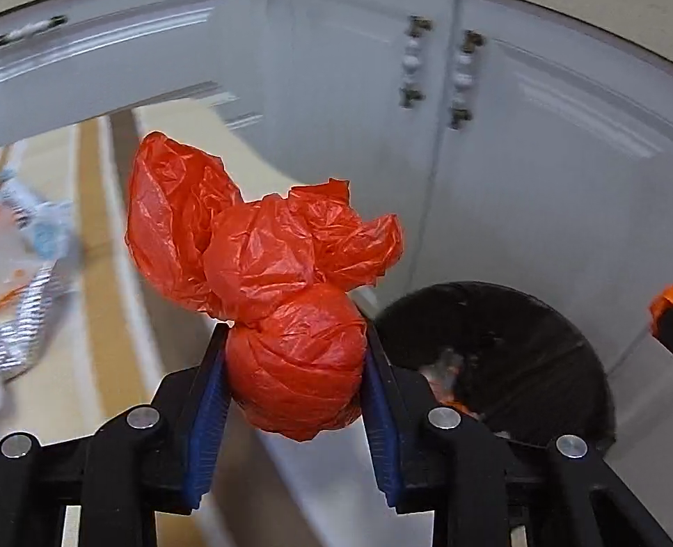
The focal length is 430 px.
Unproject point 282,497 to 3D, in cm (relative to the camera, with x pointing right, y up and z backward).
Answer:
(-1.8, -8.3, -14.3)

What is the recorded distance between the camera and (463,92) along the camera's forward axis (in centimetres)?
42.4

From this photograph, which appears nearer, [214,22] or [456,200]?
[456,200]

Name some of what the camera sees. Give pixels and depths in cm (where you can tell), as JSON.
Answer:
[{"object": "shiny silver wrapper", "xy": [24, 333], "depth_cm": 16.2}, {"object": "bin", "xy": [497, 346], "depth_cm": 48.1}, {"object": "striped cloth", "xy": [101, 339], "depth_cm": 18.4}, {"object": "see-through wrapper", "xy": [17, 228]}, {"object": "red bag", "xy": [289, 319], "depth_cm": 9.6}]

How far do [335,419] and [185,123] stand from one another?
32.2cm

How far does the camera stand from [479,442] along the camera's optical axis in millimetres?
74

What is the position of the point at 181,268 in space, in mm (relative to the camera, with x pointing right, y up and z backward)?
(-39, 1, -104)

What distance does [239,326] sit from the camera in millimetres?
101

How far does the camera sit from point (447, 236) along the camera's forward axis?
1.904ft

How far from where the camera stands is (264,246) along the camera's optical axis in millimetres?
101

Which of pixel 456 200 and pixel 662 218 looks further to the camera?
pixel 456 200

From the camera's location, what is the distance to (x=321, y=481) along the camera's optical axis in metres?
0.148

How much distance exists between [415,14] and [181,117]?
29.9 centimetres

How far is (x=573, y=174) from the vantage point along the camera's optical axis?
0.382m

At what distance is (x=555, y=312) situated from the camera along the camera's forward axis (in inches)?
16.98

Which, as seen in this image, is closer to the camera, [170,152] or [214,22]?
[170,152]

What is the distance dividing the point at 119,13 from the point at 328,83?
350 mm

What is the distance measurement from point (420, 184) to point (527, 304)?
226 millimetres
